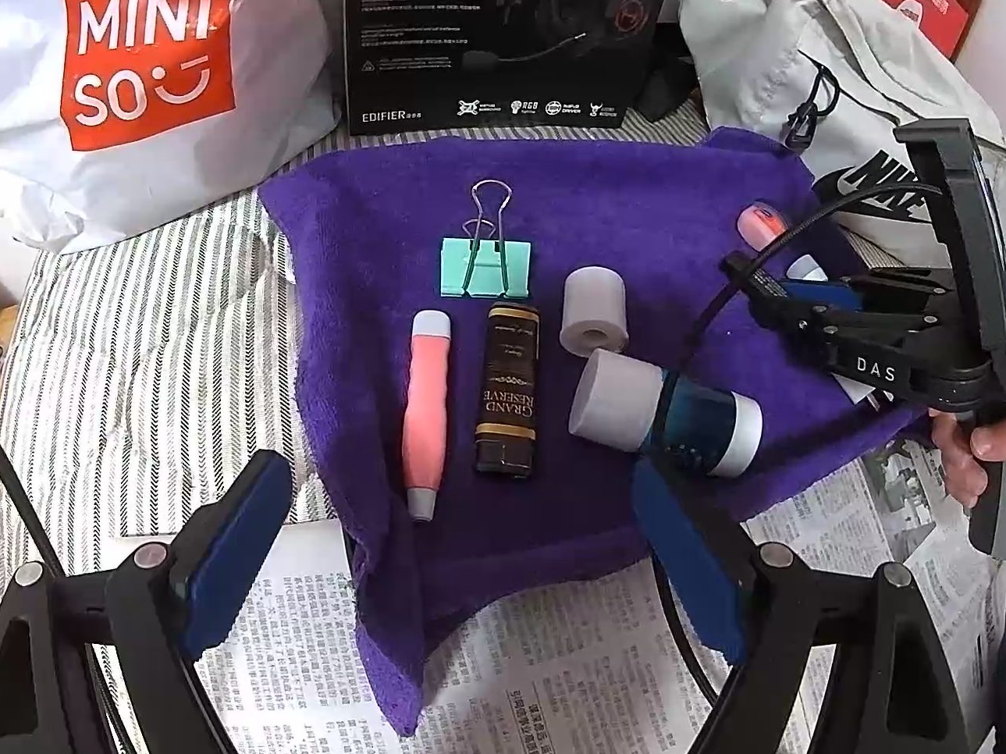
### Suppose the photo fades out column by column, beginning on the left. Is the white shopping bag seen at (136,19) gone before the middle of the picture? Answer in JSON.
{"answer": "yes"}

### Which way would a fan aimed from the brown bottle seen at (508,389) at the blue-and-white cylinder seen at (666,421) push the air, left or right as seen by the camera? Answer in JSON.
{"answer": "right"}

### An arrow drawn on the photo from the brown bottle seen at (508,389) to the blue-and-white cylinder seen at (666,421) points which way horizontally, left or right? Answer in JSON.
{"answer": "right"}

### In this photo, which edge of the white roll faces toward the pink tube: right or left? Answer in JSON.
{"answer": "left"}

